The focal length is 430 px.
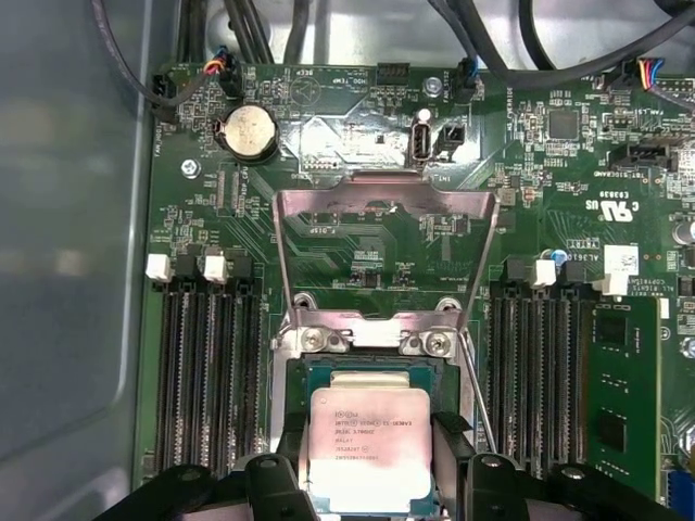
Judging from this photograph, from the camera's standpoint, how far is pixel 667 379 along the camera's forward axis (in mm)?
161

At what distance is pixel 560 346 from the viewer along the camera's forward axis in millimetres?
159

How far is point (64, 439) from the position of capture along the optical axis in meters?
0.128

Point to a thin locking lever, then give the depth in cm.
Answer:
[479, 396], 16.0 cm

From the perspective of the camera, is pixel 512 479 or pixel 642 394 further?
pixel 642 394

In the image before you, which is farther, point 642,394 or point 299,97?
point 299,97

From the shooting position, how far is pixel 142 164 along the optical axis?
167 millimetres

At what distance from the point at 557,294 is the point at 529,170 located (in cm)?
4.9

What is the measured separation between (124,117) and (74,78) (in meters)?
0.027

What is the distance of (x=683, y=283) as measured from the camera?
0.162 metres

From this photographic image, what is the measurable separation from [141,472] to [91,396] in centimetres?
4.2

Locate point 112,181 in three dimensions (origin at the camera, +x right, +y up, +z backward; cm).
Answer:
(-8.1, 2.9, -14.9)

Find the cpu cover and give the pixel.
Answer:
(384, 192)

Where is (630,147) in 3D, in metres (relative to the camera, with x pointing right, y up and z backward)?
(0.106, 0.044, -0.158)

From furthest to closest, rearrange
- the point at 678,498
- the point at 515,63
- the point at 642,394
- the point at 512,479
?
1. the point at 515,63
2. the point at 678,498
3. the point at 642,394
4. the point at 512,479

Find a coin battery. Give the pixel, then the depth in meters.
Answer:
[248,131], 0.164 meters

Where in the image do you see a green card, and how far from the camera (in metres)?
(624, 401), 0.138 metres

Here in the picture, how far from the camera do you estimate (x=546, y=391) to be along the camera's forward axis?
15.9 centimetres

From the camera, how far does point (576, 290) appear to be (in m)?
0.155

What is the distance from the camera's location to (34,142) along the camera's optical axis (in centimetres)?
11.3

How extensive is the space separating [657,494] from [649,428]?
1.9 centimetres
